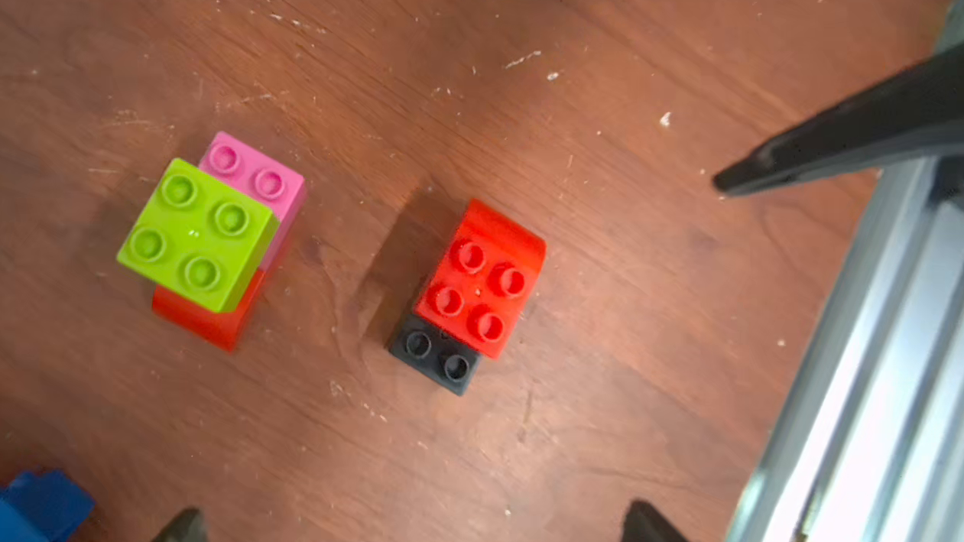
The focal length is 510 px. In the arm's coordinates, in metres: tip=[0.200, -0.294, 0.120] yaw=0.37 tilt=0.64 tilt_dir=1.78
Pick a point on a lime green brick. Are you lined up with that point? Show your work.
Lime green brick: at (199, 240)
Going straight down, the gripper lands at: (386, 410)
Offset right in the picture ≈ -0.058 m
Offset up in the picture ≈ 0.055 m
Picture right, in the arm's axes = (cos(yaw), sin(yaw)) = (cos(0.37), sin(0.37)) = (0.932, 0.362)
Picture up, in the arm's axes = (-sin(yaw), cos(yaw)) = (-0.362, 0.932)
Move = offset right × picture right + offset up × picture up = -0.058 × (0.932, 0.362) + 0.055 × (-0.362, 0.932) = (-0.074, 0.030) m
Target = tip + move = (0.200, -0.294) + (-0.074, 0.030) = (0.126, -0.264) m
Distance to move = √((-0.074)² + 0.030²) = 0.080 m
Lined up (within 0.02 m)? 0.080 ≥ 0.02, so no
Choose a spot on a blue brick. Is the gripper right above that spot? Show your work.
Blue brick: at (30, 514)
Going straight down, the gripper lands at: (386, 410)
Offset right in the picture ≈ -0.110 m
Offset up in the picture ≈ -0.022 m
Picture right, in the arm's axes = (cos(yaw), sin(yaw)) = (cos(0.37), sin(0.37)) = (0.932, 0.362)
Picture up, in the arm's axes = (-sin(yaw), cos(yaw)) = (-0.362, 0.932)
Move = offset right × picture right + offset up × picture up = -0.110 × (0.932, 0.362) + (-0.022) × (-0.362, 0.932) = (-0.095, -0.060) m
Target = tip + move = (0.200, -0.294) + (-0.095, -0.060) = (0.105, -0.354) m
Distance to move = √((-0.095)² + (-0.060)²) = 0.112 m
Lined up (within 0.02 m)? 0.112 ≥ 0.02, so no
